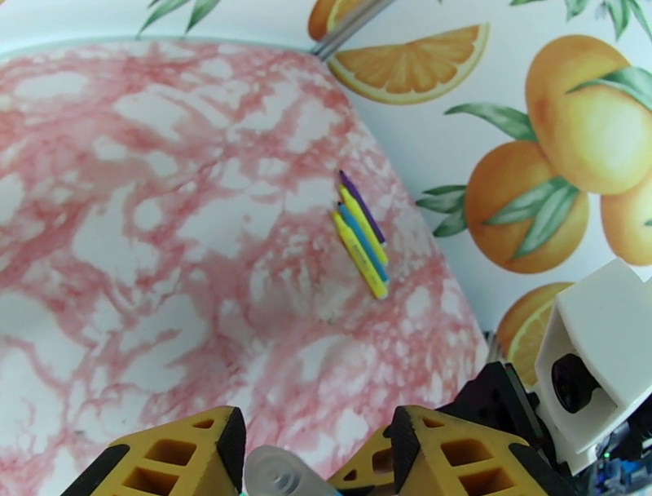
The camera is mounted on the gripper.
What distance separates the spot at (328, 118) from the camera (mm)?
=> 527
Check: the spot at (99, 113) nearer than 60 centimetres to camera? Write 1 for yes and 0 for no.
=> 1
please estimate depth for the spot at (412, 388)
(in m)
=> 0.409
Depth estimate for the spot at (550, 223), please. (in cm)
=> 54.8
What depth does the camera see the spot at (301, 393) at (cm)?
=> 29.5
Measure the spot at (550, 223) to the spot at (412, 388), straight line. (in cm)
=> 42.3
